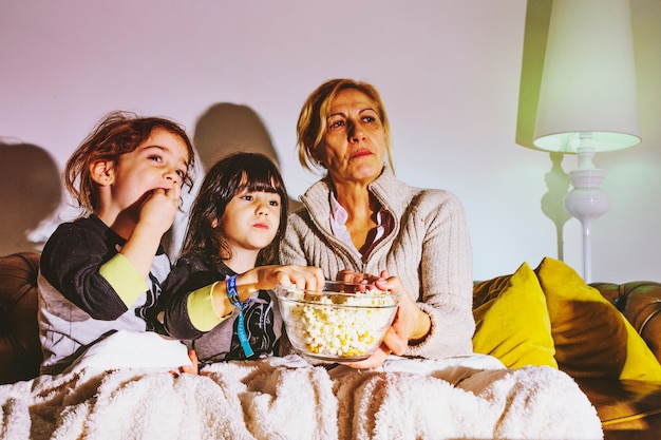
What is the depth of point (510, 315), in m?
1.403
